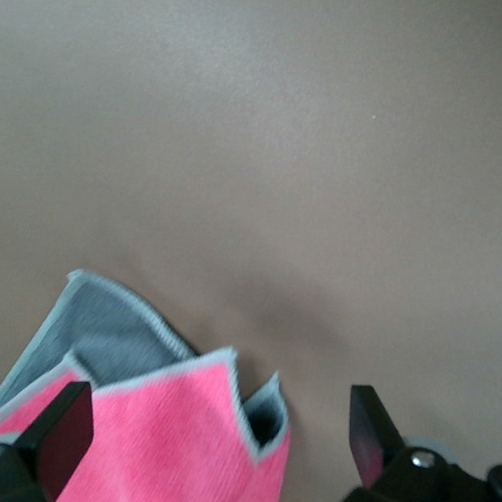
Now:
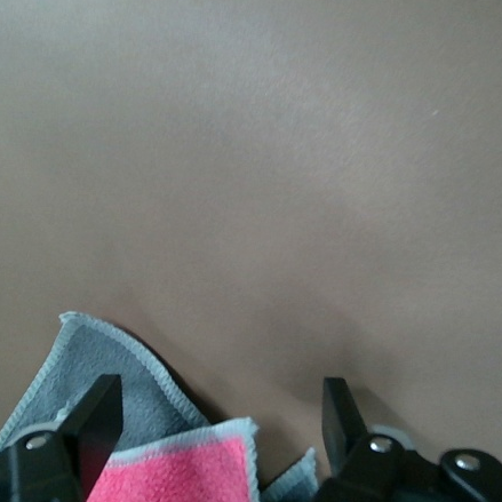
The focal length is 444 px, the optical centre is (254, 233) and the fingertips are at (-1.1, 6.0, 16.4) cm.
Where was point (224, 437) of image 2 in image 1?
[211, 363]
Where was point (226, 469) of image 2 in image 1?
[212, 389]
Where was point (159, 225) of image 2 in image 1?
[151, 200]
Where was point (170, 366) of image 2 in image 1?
[163, 313]
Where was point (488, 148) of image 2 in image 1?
[412, 146]
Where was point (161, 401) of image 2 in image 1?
[156, 342]
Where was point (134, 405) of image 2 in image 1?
[132, 346]
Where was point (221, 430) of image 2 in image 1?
[206, 360]
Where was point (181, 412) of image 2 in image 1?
[172, 350]
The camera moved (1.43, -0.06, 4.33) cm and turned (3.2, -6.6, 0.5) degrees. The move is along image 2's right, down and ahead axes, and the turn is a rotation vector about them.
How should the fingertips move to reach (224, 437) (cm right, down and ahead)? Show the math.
In image 1: (211, 363)
Lens distortion: small
Without the rotation = (211, 363) rotated by (-3.2, 6.6, -0.5) degrees = (263, 390)
Shift in y = 390 − 437 = -47 px
Pixels from centre = 390 − 233 = 157 px
Depth = (focal length × move down − pixels from centre × move ahead) / shift = (444 × (-0.06) − 157 × 4.33) / (-47) = (-26.64 − 679.81) / (-47) = -706.45 / (-47) = 15.0 cm
Right of the camera = (x − centre x) × depth / focal length = (224 − 254) × 15.0 / 444 = -1.0 cm
Down from the camera = (y − centre y) × depth / focal length = (437 − 233) × 15.0 / 444 = 6.9 cm
Offset = (right, down, depth) − fingertips = (-1.0, 6.9, 15.0) − (-1.1, 6.0, 16.4) = (0.1, 0.9, -1.4) cm
Would the fingertips close on that exact spot? yes
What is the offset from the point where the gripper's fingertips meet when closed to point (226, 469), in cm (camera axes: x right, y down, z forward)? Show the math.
In image 1: (212, 389)
Lens distortion: small
Without the rotation = (212, 389) rotated by (-3.2, 6.6, -0.5) degrees = (264, 417)
Shift in y = 417 − 469 = -52 px
Pixels from centre = 417 − 233 = 184 px
Depth = (focal length × move down − pixels from centre × move ahead) / shift = (444 × (-0.06) − 184 × 4.33) / (-52) = (-26.64 − 796.72) / (-52) = -823.36 / (-52) = 15.8 cm
Right of the camera = (x − centre x) × depth / focal length = (226 − 254) × 15.8 / 444 = -1.0 cm
Down from the camera = (y − centre y) × depth / focal length = (469 − 233) × 15.8 / 444 = 8.4 cm
Offset = (right, down, depth) − fingertips = (-1.0, 8.4, 15.8) − (-1.1, 6.0, 16.4) = (0.1, 2.4, -0.6) cm
Would the fingertips close on that exact spot? no
